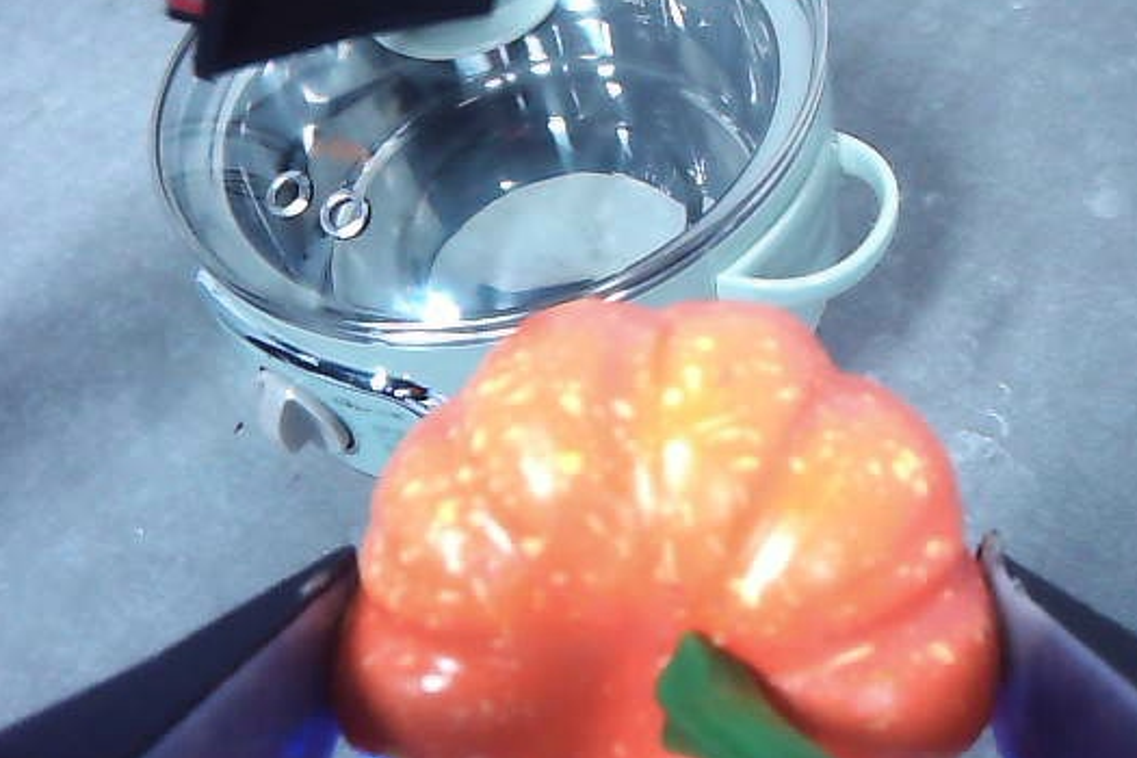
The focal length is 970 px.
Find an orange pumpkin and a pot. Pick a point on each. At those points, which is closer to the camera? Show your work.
Orange pumpkin: pixel (672, 562), depth ≈ 10.4 cm
Pot: pixel (542, 128), depth ≈ 47.8 cm
Compare the depths: 10.4 < 47.8
Closer to the camera: orange pumpkin
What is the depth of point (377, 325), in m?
0.30
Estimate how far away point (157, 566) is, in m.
0.42
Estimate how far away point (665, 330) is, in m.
0.12
